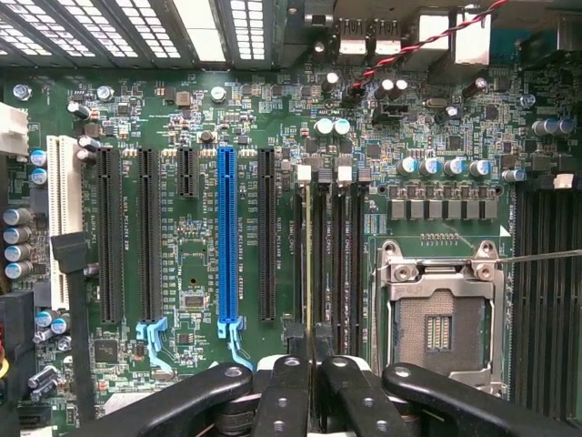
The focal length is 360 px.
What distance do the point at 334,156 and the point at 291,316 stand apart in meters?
0.090

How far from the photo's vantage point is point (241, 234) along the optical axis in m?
0.192

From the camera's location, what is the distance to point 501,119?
0.197m

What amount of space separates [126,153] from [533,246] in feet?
0.752

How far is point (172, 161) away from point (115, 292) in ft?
0.242

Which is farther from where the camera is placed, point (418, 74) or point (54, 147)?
point (418, 74)

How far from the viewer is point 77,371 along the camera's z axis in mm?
184

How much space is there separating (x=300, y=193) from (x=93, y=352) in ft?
0.462

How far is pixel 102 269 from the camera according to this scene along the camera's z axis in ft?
0.600

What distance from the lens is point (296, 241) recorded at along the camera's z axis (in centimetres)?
19.3

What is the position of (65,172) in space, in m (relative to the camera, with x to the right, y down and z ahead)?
(-0.109, -0.024, 0.172)

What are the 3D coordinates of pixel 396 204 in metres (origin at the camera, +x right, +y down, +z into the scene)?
(0.056, -0.010, 0.190)

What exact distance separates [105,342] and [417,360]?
170 millimetres

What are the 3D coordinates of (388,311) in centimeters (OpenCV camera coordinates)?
(5.4, 4.9, 19.6)

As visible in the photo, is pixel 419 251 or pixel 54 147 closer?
pixel 54 147

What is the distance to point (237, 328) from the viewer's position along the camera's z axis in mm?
188

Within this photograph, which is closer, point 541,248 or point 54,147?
point 54,147

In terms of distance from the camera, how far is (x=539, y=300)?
19.8cm

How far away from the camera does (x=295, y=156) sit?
0.630 ft

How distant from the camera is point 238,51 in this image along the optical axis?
16.8 centimetres

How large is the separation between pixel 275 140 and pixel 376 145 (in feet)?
0.180
